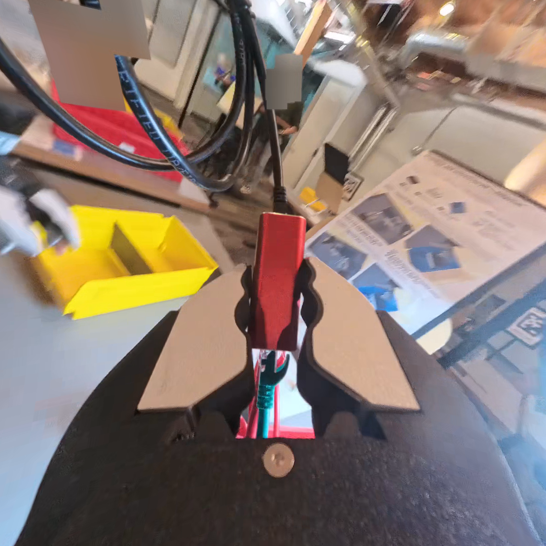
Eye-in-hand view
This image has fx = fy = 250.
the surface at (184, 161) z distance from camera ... 4.2 inches.
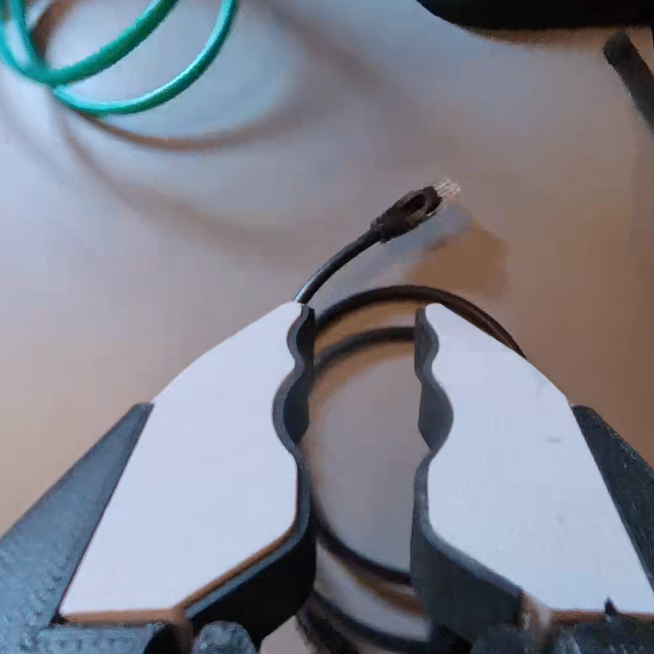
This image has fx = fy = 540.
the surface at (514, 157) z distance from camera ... 9.8 inches.
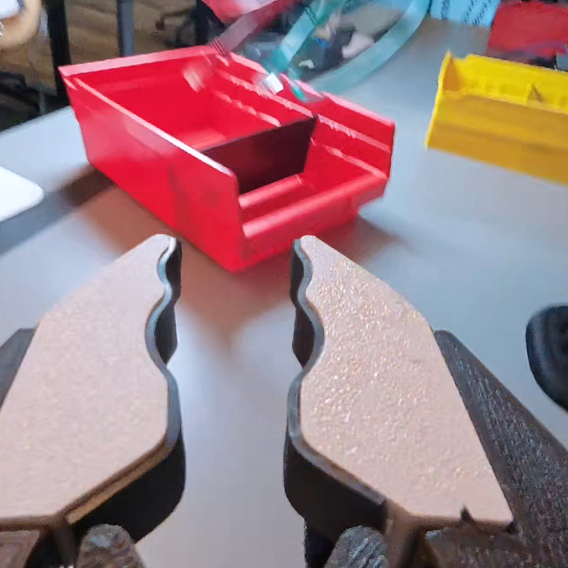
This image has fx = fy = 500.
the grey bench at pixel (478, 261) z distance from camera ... 20.4 inches.
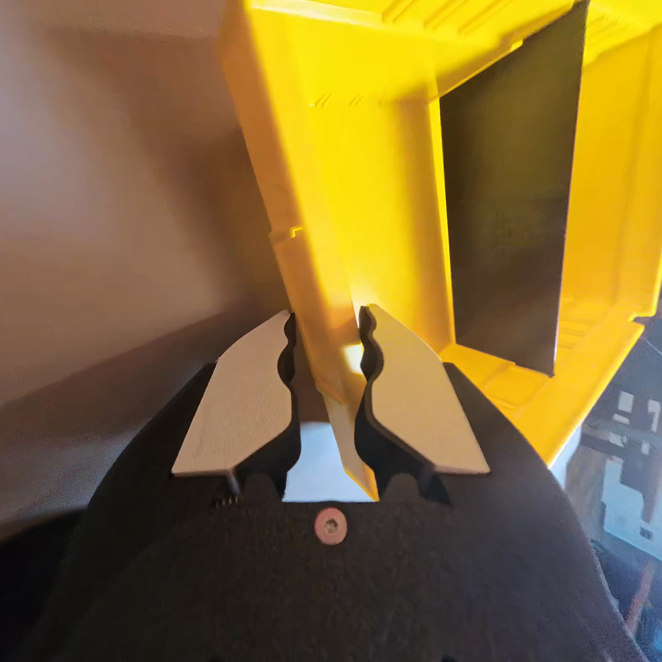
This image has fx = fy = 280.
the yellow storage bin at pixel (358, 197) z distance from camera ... 6.4 inches.
